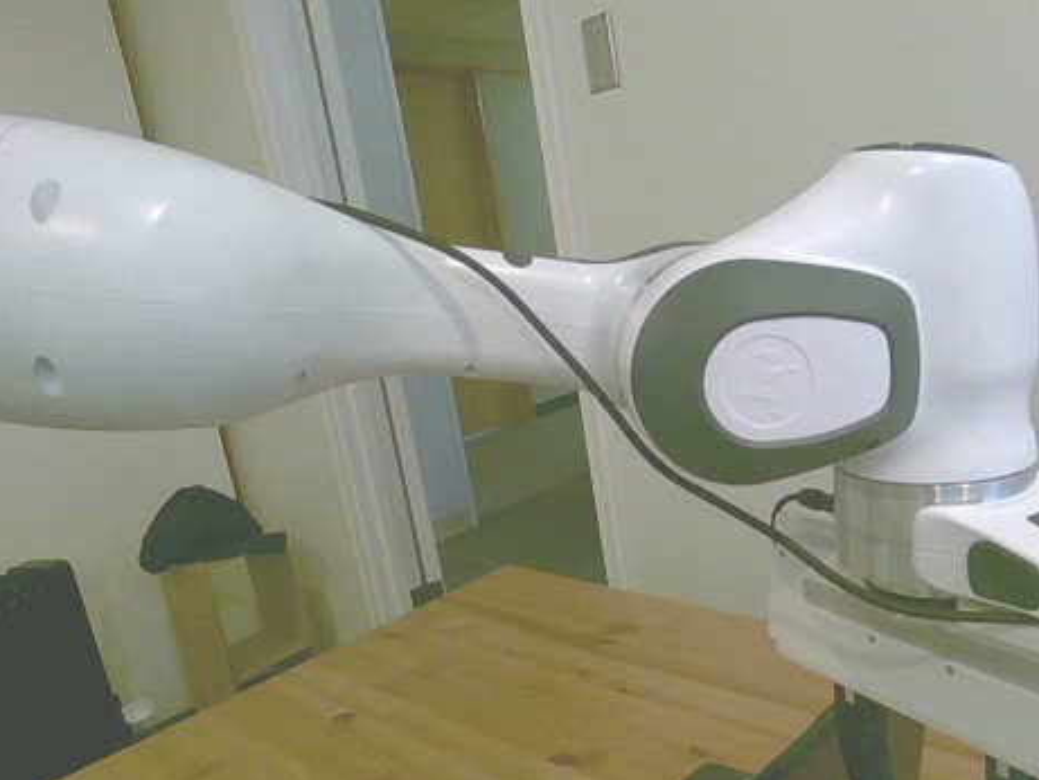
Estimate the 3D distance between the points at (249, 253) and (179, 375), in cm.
4.9
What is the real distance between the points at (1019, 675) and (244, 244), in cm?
33.8
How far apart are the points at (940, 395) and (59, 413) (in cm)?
31.9
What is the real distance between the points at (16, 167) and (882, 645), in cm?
38.3
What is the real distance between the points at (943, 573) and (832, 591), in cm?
9.3
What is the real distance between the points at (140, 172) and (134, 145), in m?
0.017
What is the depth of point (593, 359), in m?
0.433
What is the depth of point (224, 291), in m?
0.302
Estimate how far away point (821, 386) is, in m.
0.318
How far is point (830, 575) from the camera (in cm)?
43.5
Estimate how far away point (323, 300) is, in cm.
35.0
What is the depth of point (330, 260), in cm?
35.2
